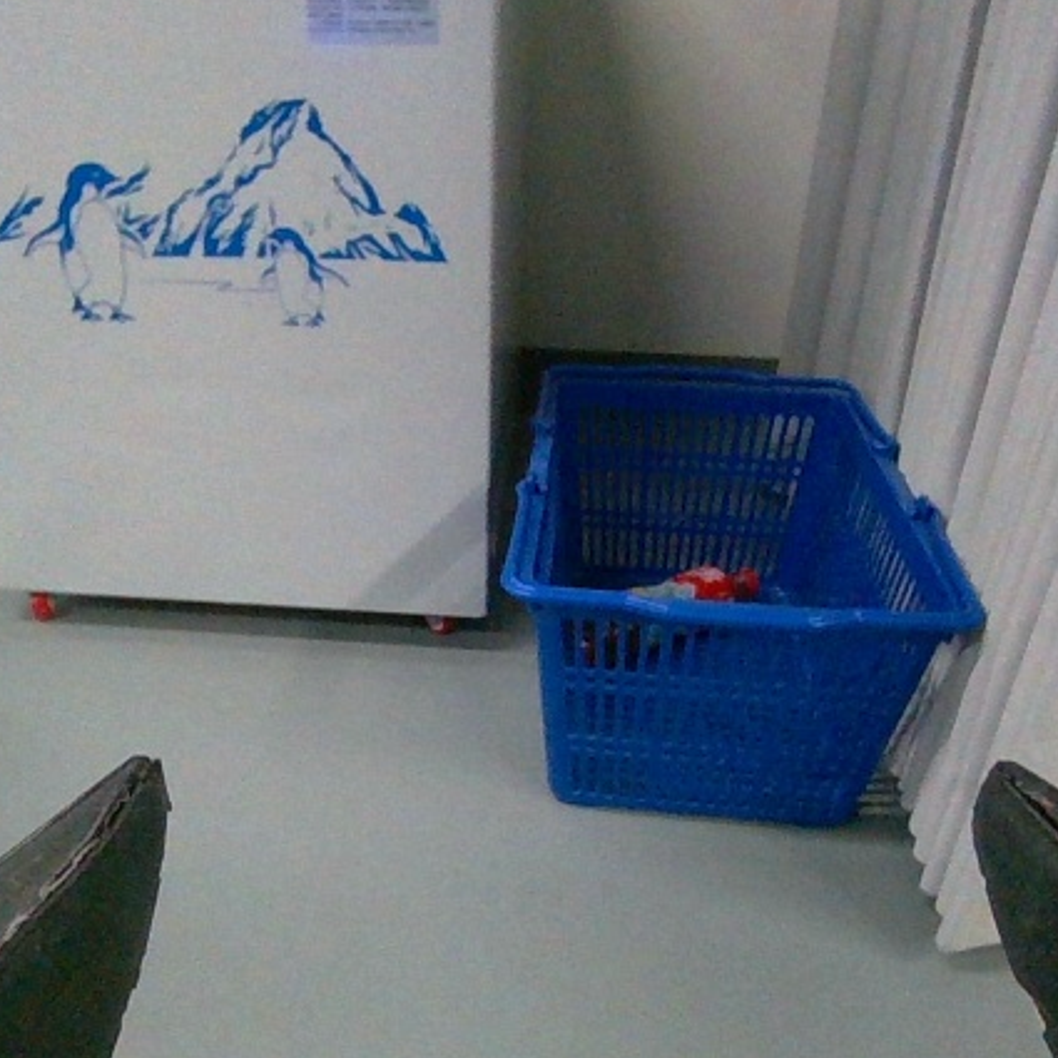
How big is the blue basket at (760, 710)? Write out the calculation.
True size ≈ 33.1 cm
Edge pixels: (503, 574), (982, 615)
Size in the image = √((982 − 503)² + (615 − 574)²) = 481 px
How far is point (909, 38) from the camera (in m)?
0.858
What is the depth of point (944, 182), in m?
0.810
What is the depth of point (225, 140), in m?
0.778
